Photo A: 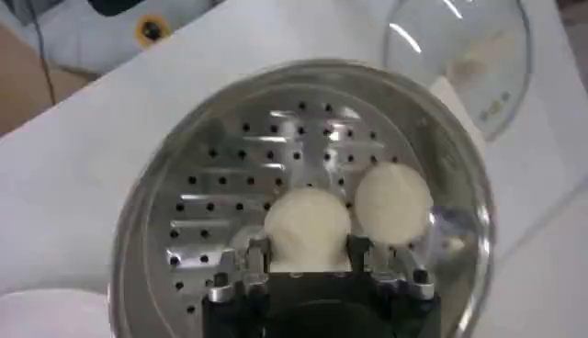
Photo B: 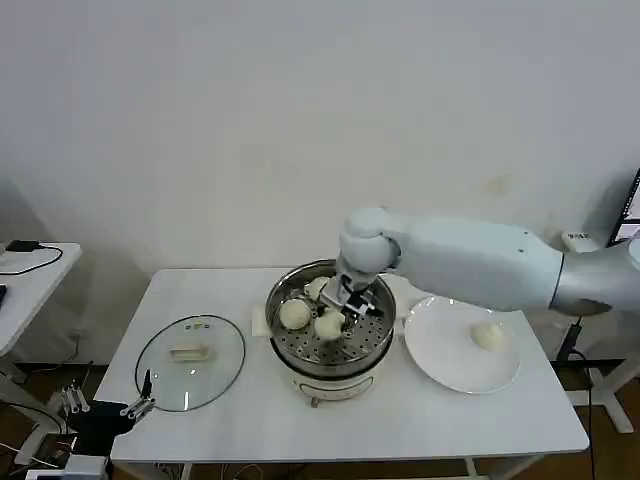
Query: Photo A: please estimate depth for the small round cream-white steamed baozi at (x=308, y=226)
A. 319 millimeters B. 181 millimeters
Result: B
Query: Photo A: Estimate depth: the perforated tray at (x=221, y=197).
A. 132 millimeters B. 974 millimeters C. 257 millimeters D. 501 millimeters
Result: C
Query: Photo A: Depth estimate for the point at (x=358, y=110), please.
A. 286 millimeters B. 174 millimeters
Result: A
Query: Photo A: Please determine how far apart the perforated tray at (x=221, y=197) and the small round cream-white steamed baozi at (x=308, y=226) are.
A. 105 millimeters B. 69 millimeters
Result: A
